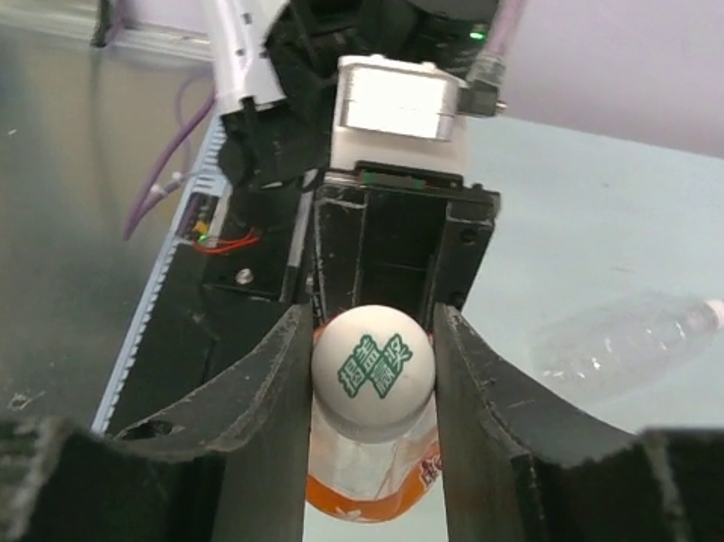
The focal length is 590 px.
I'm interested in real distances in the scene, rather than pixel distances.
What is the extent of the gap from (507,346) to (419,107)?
386mm

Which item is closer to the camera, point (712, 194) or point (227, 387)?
point (227, 387)

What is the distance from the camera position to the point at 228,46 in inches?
17.91

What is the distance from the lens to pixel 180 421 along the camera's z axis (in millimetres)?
78

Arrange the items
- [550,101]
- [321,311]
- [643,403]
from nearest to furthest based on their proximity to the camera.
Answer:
[321,311], [643,403], [550,101]

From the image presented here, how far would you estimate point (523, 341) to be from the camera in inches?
22.16

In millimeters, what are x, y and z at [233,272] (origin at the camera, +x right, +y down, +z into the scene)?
(-119, 1, 554)

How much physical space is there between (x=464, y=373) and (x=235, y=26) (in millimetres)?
419

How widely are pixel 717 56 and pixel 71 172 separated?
0.803m

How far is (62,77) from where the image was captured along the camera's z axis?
27.62 inches

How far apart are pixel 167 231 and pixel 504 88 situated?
0.509 m

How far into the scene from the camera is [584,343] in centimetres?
57.2

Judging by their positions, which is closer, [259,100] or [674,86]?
[259,100]

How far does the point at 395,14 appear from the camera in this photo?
11.02 inches

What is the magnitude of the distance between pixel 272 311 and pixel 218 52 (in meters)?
0.224

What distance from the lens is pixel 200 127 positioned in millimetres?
678

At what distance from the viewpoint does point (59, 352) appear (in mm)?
484

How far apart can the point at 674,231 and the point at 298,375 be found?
2.328ft

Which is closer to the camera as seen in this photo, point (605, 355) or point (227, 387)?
point (227, 387)

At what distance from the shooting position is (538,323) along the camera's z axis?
578mm

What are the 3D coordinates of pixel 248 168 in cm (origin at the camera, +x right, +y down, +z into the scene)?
(-9.4, -8.6, 49.4)

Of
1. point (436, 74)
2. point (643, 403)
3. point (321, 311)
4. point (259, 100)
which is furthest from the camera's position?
point (643, 403)

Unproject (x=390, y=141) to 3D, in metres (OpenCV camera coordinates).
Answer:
(0.012, -0.056, 0.252)
